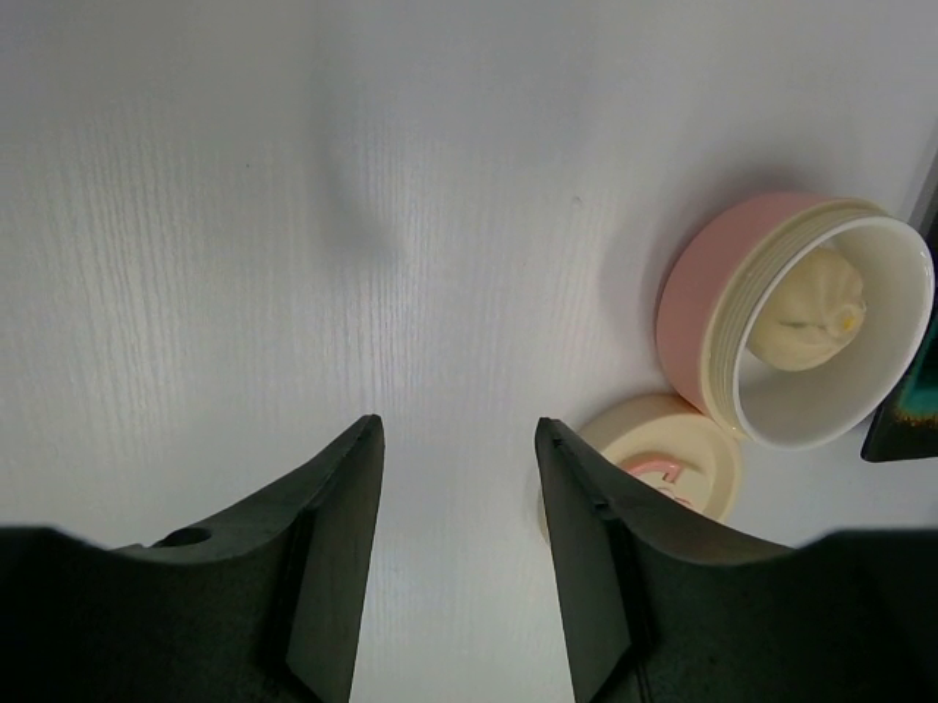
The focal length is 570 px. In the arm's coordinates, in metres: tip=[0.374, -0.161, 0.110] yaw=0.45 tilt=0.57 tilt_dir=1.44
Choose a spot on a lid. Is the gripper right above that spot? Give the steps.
Lid: pixel (655, 438)
Where the gripper would land: (387, 316)
Offset right in the picture ≈ 0.131 m
Offset up in the picture ≈ -0.073 m
Picture right, in the arm's axes = (cos(yaw), sin(yaw)) = (cos(0.45), sin(0.45)) = (0.900, 0.435)
Picture up, in the arm's axes = (-sin(yaw), cos(yaw)) = (-0.435, 0.900)
Move = offset right * picture right + offset up * picture up = 0.131 * (0.900, 0.435) + (-0.073) * (-0.435, 0.900) = (0.150, -0.009) m
Target = tip + move = (0.374, -0.161) + (0.150, -0.009) = (0.524, -0.170) m
Length of the move = sqrt(0.150^2 + (-0.009)^2) = 0.150 m
Lined up (within 0.02 m)? 0.150 >= 0.02, so no
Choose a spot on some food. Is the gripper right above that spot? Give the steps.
Food: pixel (812, 315)
Where the gripper would land: (387, 316)
Offset right in the picture ≈ 0.179 m
Offset up in the picture ≈ -0.002 m
Picture right, in the arm's axes = (cos(yaw), sin(yaw)) = (cos(0.45), sin(0.45)) = (0.900, 0.435)
Picture up, in the arm's axes = (-sin(yaw), cos(yaw)) = (-0.435, 0.900)
Move = offset right * picture right + offset up * picture up = 0.179 * (0.900, 0.435) + (-0.002) * (-0.435, 0.900) = (0.162, 0.076) m
Target = tip + move = (0.374, -0.161) + (0.162, 0.076) = (0.536, -0.085) m
Length of the move = sqrt(0.162^2 + 0.076^2) = 0.179 m
Lined up (within 0.02 m)? 0.179 >= 0.02, so no
